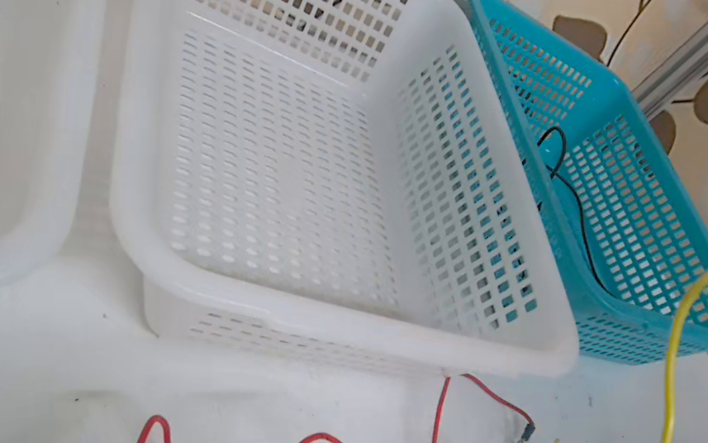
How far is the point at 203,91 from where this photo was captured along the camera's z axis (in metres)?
0.421

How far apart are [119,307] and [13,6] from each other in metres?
0.202

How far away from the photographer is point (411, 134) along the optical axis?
19.32 inches

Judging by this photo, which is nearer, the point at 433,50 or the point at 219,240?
the point at 219,240

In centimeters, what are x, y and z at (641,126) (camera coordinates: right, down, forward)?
(32.1, -9.3, 64.4)

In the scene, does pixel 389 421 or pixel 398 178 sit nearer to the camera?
pixel 389 421

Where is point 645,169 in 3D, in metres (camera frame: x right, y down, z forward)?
(0.318, -0.048, 0.622)

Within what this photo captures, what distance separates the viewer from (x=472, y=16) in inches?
21.38

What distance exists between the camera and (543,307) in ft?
1.100

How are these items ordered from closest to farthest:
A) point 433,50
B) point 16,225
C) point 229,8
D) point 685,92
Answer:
point 16,225, point 229,8, point 433,50, point 685,92

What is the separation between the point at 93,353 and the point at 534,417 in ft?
1.066

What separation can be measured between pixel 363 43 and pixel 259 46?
9.1 cm

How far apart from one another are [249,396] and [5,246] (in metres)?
0.165

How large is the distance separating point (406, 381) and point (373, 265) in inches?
3.37

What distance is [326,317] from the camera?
0.736ft

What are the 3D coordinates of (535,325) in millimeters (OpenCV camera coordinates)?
(110, 61, 333)

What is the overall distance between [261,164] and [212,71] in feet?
0.278

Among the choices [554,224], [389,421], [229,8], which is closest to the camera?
[389,421]

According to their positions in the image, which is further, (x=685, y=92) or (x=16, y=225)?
(x=685, y=92)

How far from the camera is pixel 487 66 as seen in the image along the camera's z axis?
18.29 inches

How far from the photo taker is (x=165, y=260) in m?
0.198

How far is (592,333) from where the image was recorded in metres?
0.439

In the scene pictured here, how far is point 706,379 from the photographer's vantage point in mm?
626
